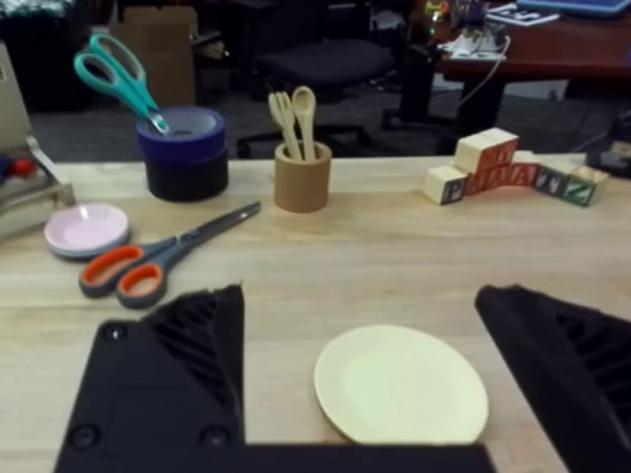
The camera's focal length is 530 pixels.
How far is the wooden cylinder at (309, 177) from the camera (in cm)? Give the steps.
True size ≈ 5.6 cm
Edges: (276, 176), (329, 178)
Apparent size = √((329 − 276)² + (178 − 176)²) = 53 px
Depth = focal length × true size / apparent size = 530 × 5.6 / 53 = 56.0 cm
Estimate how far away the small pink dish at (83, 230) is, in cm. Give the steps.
True size ≈ 8.0 cm
Edges: (45, 229), (128, 229)
Apparent size = 128 − 45 = 83 px
Depth = focal length × true size / apparent size = 530 × 8.0 / 83 = 51.1 cm
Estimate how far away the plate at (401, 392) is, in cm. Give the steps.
True size ≈ 11.7 cm
Edges: (314, 384), (482, 384)
Apparent size = 482 − 314 = 168 px
Depth = focal length × true size / apparent size = 530 × 11.7 / 168 = 36.9 cm
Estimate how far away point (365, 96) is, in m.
3.241
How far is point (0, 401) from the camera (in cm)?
36.7
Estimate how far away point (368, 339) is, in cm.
40.9
